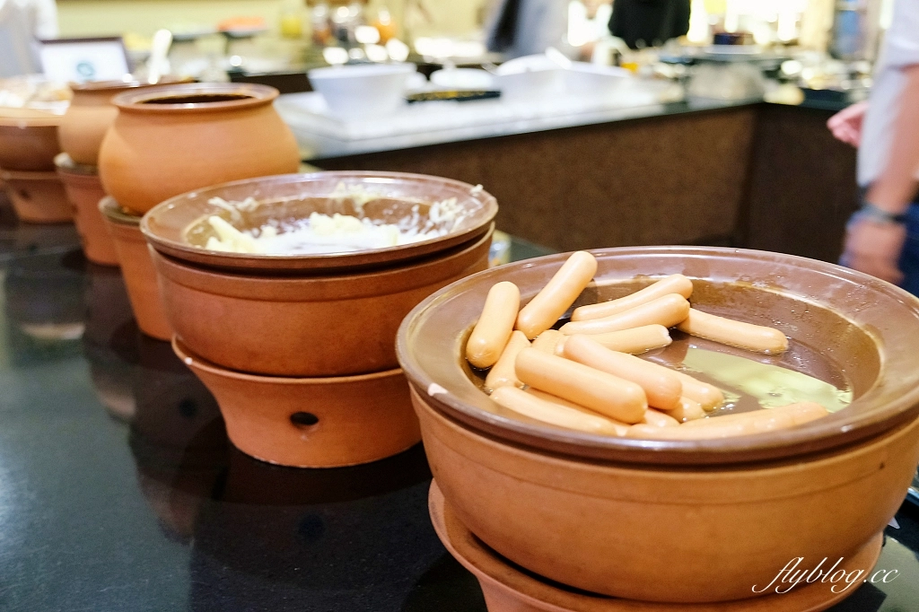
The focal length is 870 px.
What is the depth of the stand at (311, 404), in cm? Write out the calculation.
Edges: (175, 353), (409, 388)
True span ≈ 26.3 cm
Span in the image = √((409 - 175)² + (388 - 353)²) = 237 px
Depth = focal length × true span / span in the image = 870 × 26.3 / 237 = 96.5 cm
